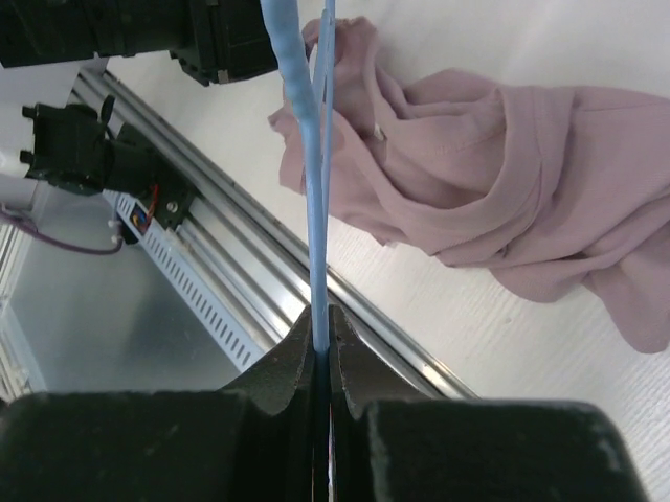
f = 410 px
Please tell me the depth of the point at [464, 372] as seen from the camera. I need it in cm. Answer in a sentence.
The distance between the lens and the point at [464, 372] is 30.9 cm.
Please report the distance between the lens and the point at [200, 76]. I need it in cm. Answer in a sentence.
The point at [200, 76] appears at a camera distance of 27.4 cm.
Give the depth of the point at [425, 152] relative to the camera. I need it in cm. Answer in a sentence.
The estimated depth of the point at [425, 152] from the camera is 26.0 cm.
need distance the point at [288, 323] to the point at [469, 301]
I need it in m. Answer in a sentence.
From the point at [288, 323] to the point at [469, 301] it is 0.180 m.
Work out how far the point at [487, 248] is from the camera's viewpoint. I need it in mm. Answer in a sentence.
Along the camera's viewing axis, the point at [487, 248] is 263 mm out.
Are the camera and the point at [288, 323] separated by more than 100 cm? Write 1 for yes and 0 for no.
0
